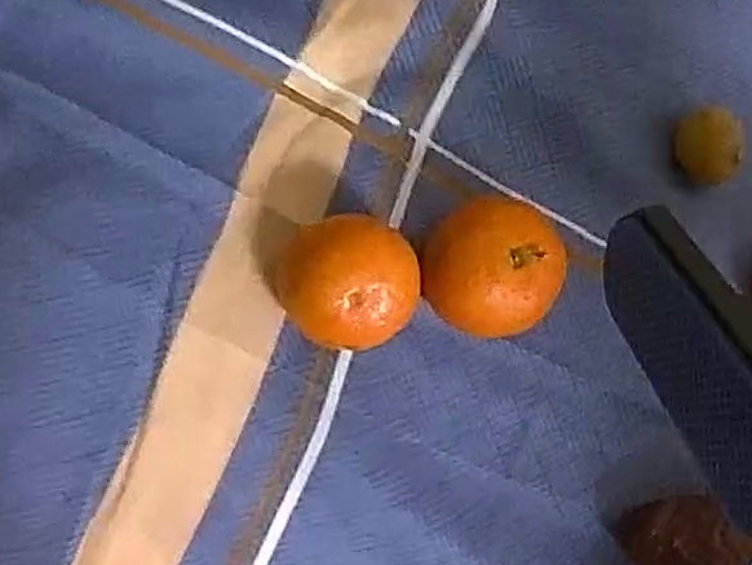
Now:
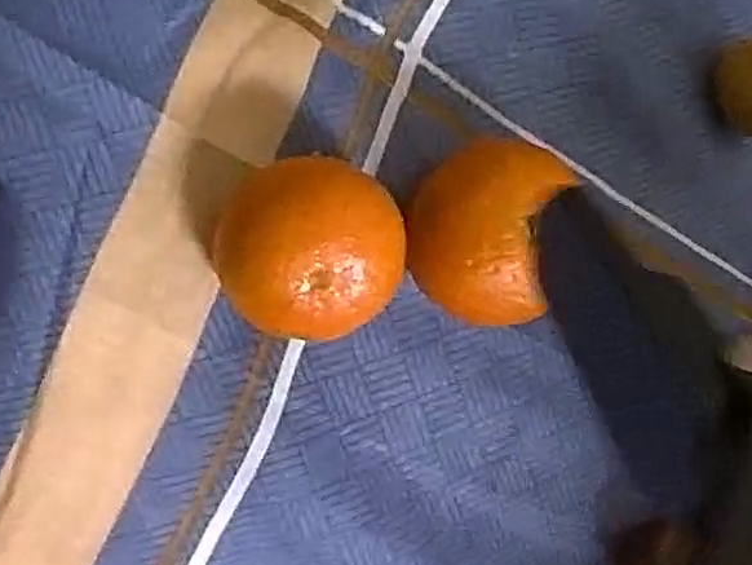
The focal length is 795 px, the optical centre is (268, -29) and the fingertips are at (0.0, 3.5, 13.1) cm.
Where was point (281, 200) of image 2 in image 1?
[325, 243]
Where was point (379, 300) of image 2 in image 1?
[401, 315]
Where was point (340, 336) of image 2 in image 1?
[375, 346]
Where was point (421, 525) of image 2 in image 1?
[451, 505]
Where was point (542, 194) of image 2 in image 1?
[520, 233]
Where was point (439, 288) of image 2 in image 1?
[449, 310]
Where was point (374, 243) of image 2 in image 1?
[394, 272]
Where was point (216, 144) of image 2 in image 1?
[277, 211]
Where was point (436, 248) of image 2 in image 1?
[444, 277]
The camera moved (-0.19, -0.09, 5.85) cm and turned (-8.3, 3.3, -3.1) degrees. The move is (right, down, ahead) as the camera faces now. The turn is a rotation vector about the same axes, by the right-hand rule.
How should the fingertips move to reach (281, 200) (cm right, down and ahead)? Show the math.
Match in image 1: (325, 243)
Lens distortion: too large to triangulate
Depth by eye ~ 13.7 cm
Right of the camera ~ 0.2 cm
Down from the camera ~ 4.1 cm
Offset = (right, down, depth) - fingertips = (0.2, 4.1, 13.7) - (0.0, 3.5, 13.1) = (0.2, 0.6, 0.6) cm
Is that point where the fingertips would close? yes
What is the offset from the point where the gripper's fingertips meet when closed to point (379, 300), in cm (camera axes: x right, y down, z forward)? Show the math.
Match in image 1: (401, 315)
Lens distortion: too large to triangulate
Depth by eye ~ 13.8 cm
Right of the camera ~ 2.1 cm
Down from the camera ~ 6.1 cm
Offset = (right, down, depth) - fingertips = (2.1, 6.1, 13.8) - (0.0, 3.5, 13.1) = (2.1, 2.6, 0.7) cm
Is that point where the fingertips would close? no
